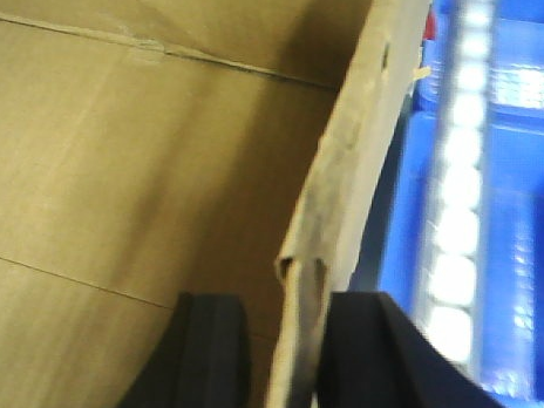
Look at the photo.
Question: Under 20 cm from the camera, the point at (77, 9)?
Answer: no

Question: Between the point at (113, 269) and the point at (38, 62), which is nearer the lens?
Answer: point at (113, 269)

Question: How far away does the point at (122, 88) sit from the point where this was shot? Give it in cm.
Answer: 36

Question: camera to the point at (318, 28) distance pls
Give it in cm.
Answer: 31

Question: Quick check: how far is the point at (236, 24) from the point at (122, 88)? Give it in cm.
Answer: 8

